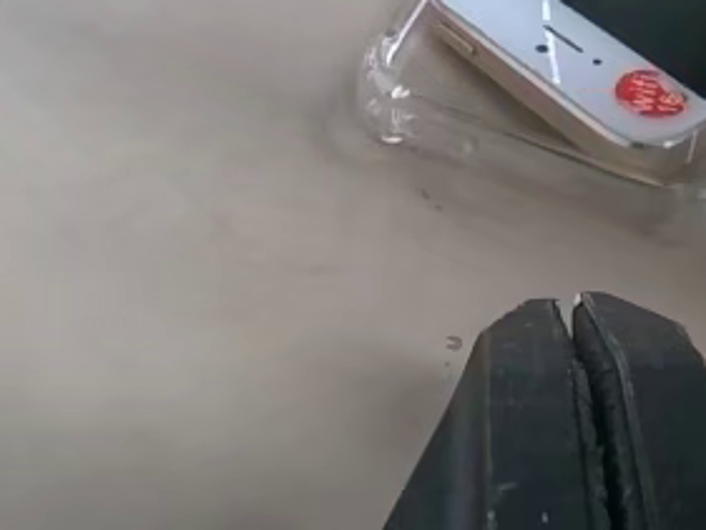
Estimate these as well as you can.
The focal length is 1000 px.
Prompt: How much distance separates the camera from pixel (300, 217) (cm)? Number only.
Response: 14.0

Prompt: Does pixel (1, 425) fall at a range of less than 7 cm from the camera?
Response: No.

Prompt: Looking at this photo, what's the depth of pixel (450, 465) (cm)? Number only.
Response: 7.1

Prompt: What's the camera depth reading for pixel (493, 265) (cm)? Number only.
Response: 13.6

